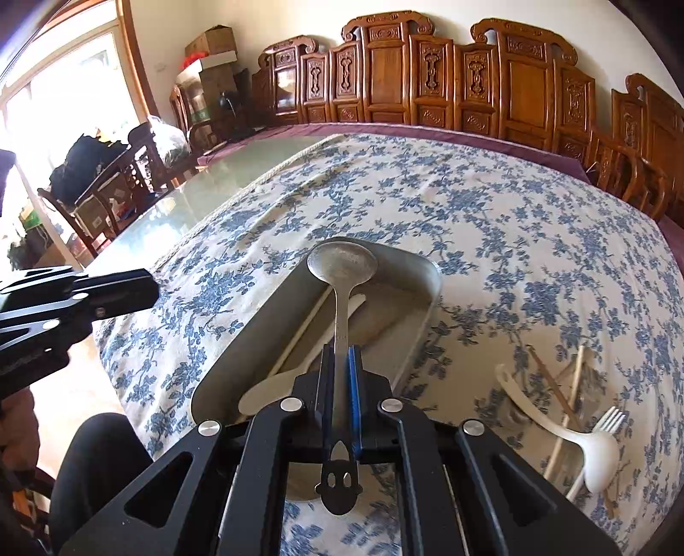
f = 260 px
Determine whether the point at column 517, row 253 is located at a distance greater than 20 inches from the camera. No
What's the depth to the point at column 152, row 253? Approximately 16.8 inches
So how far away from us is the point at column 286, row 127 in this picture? Approximately 56.6 inches
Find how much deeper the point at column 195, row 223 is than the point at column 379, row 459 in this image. Approximately 15.6 inches
